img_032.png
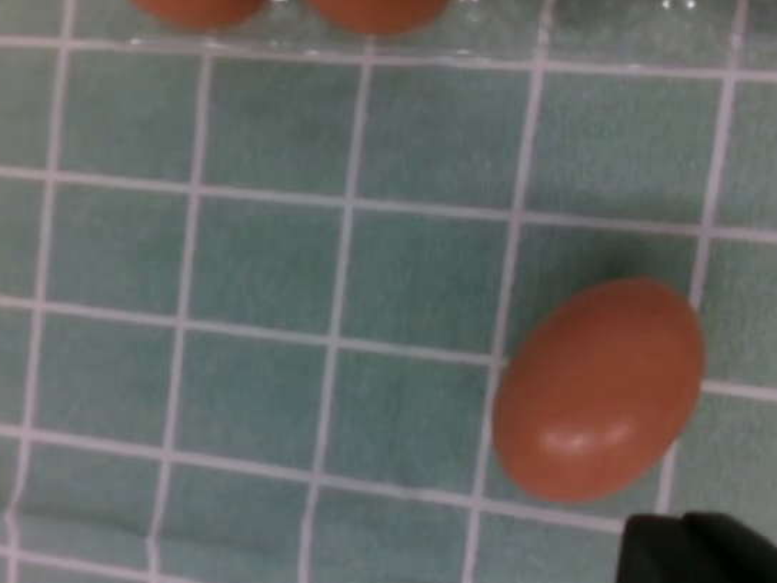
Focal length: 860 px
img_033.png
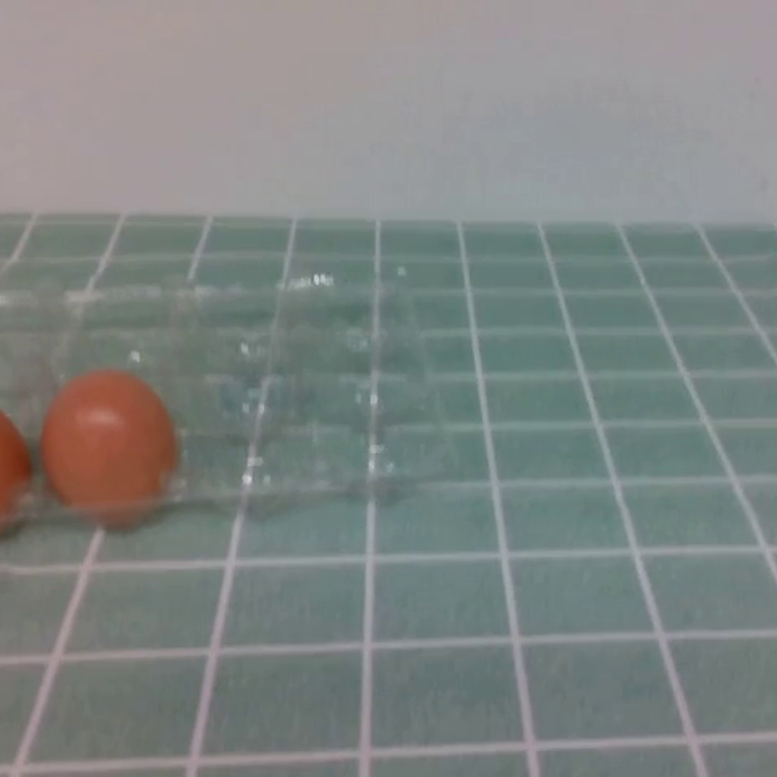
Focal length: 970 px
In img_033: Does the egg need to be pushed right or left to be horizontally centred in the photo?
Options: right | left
right
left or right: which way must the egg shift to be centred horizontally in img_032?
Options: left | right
left
